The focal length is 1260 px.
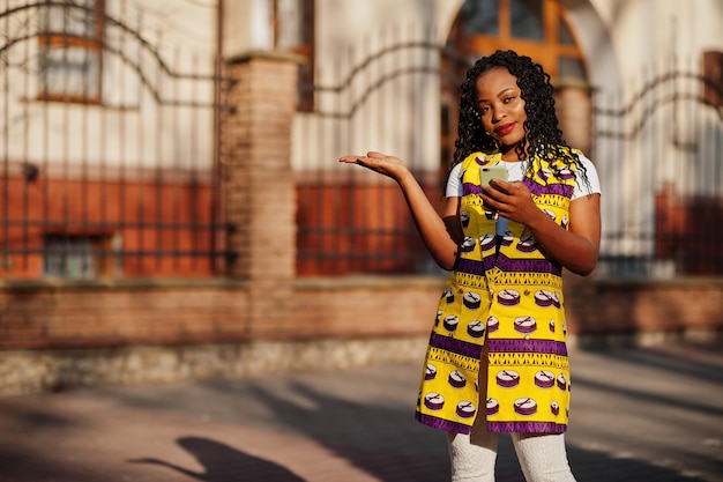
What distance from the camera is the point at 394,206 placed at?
14.7m

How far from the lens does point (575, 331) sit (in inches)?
512

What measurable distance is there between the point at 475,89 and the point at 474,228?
0.42 meters

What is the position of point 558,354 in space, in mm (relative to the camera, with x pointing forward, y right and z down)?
(3684, 574, 330)

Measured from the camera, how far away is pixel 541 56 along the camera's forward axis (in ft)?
58.9

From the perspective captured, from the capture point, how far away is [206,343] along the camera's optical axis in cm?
1040

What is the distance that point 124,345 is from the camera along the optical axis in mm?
9992

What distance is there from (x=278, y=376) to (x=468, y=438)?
7.07 metres

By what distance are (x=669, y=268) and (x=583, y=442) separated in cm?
791

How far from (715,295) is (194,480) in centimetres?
949

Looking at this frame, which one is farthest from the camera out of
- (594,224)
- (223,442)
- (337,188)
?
(337,188)

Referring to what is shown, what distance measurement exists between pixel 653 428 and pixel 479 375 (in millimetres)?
4726

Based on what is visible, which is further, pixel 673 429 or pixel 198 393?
pixel 198 393

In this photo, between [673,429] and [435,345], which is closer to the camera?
[435,345]

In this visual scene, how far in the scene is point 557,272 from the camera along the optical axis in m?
3.71

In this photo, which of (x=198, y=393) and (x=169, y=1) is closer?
(x=198, y=393)

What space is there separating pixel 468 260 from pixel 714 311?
11.3 metres

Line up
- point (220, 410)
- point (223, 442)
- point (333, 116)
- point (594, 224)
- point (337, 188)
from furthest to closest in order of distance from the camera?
point (337, 188), point (333, 116), point (220, 410), point (223, 442), point (594, 224)

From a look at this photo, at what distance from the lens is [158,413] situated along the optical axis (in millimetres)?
8695

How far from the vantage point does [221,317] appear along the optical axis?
10.5m

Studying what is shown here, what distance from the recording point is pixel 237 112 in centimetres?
1092

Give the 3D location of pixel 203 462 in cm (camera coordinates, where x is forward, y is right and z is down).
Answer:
(676, -84, 119)

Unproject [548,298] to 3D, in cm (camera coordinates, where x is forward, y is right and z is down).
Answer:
(367, 54, 17)
